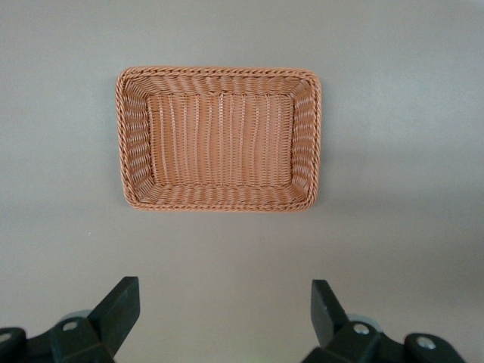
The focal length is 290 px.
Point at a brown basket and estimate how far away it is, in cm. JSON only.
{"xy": [215, 139], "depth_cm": 56.0}
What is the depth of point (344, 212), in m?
0.596
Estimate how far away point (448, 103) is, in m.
0.558
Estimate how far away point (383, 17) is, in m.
0.527
